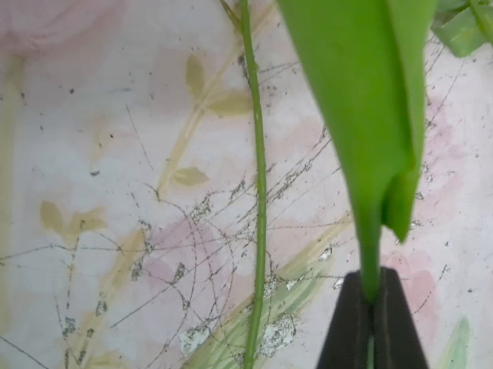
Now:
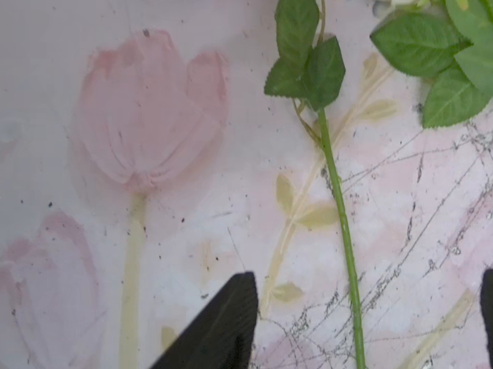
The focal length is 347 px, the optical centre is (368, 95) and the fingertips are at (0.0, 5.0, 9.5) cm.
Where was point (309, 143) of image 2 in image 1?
[227, 27]
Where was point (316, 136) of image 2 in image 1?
[236, 18]
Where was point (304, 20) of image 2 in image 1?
out of view
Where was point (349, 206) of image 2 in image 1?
[265, 97]
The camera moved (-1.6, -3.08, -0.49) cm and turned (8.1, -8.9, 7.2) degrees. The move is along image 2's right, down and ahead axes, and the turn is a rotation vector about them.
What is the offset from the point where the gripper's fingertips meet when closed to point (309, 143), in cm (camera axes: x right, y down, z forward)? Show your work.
In image 1: (227, 27)
Lens distortion: small, but non-square pixels can throw off triangulation
Depth by eye ≈ 24.2 cm
Right of the camera ≈ -4.2 cm
Down from the camera ≈ 3.2 cm
Offset = (right, down, depth) - fingertips = (-4.2, 3.2, 24.2) - (0.0, 5.0, 9.5) = (-4.2, -1.8, 14.7) cm
Would closing now pinch that exact spot? no
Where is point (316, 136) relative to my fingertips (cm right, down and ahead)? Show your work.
In image 1: (236, 18)
Lens distortion: small, but non-square pixels can throw off triangulation
Depth by eye ≈ 23.6 cm
Right of the camera ≈ -3.5 cm
Down from the camera ≈ 2.6 cm
Offset = (right, down, depth) - fingertips = (-3.5, 2.6, 23.6) - (0.0, 5.0, 9.5) = (-3.5, -2.4, 14.1) cm
Would closing now pinch that exact spot? no
